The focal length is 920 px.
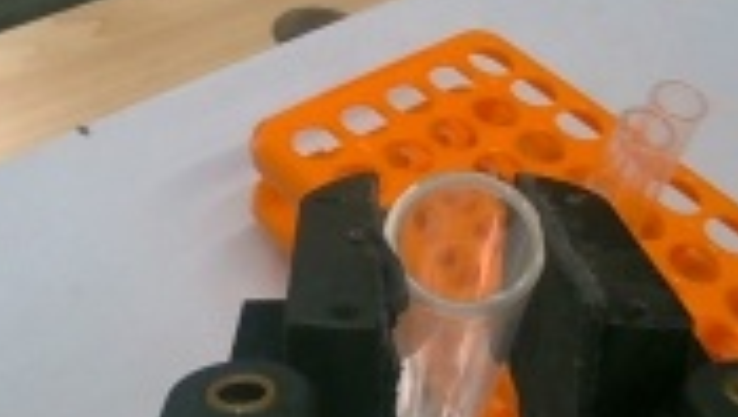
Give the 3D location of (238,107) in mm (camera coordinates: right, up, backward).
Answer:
(-56, 43, -395)

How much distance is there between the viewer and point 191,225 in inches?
13.51

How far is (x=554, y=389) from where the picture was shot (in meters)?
0.09

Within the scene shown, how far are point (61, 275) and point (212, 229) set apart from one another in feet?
0.19

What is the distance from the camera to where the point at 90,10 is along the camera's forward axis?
1.521 feet

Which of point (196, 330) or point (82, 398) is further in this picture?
point (196, 330)

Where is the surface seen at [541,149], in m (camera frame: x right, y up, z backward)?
(0.062, 0.021, -0.334)

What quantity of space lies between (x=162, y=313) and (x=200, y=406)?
251 millimetres

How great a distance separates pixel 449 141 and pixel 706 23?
238 millimetres

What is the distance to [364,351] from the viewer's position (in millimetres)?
79

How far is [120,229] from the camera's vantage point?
1.105 feet

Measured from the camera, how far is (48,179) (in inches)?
13.76

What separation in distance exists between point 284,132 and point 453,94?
0.07m

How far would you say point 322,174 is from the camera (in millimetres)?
303

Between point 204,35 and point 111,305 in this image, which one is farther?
point 204,35

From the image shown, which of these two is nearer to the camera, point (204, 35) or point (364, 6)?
point (204, 35)

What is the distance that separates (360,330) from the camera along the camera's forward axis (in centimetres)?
7.8

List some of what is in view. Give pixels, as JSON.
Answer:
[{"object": "clear test tube", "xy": [461, 288]}]
